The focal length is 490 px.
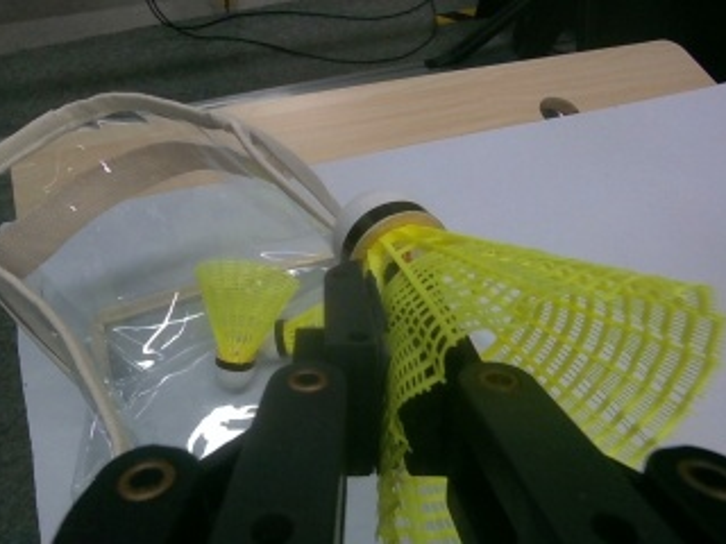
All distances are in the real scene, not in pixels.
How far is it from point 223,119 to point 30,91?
53.40 inches

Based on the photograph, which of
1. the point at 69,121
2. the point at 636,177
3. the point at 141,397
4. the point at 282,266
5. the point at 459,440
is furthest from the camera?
the point at 636,177

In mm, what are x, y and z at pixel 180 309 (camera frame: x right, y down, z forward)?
(-132, 27, 346)

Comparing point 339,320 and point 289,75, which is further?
point 289,75

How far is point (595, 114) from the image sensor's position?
0.543 meters

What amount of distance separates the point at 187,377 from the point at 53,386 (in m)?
0.086

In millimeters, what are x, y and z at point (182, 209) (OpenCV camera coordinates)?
(-143, -49, 381)

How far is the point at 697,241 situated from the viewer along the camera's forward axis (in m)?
0.489

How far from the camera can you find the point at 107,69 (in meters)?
1.297

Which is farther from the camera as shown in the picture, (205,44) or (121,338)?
(205,44)

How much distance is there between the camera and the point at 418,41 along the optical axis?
5.312 feet

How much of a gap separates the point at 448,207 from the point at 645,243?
7.53 inches

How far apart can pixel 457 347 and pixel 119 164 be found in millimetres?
252

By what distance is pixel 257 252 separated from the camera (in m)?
0.378

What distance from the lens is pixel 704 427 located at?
398 millimetres

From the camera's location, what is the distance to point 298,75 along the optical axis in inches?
56.68

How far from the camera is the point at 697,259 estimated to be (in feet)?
1.569
